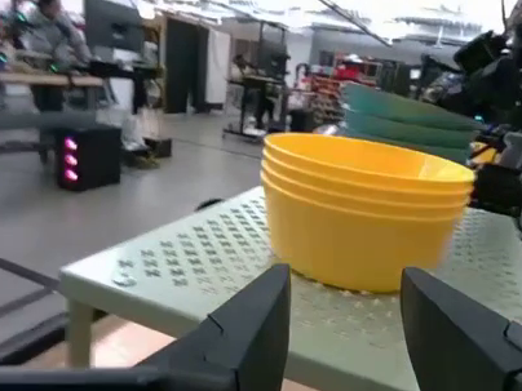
Question: Is the yellow bowl at column 352, row 249 less than 0.2 m away from the gripper tips or not?
Answer: Yes.

